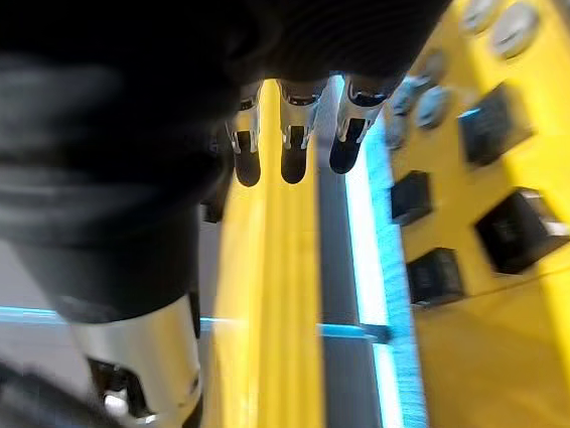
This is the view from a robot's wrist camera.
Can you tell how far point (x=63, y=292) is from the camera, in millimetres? 68
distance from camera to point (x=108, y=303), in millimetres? 72
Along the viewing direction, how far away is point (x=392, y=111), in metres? 0.873
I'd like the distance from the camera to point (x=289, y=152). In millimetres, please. 146
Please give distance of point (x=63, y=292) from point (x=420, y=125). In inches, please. 31.4
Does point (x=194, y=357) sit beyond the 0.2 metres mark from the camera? no
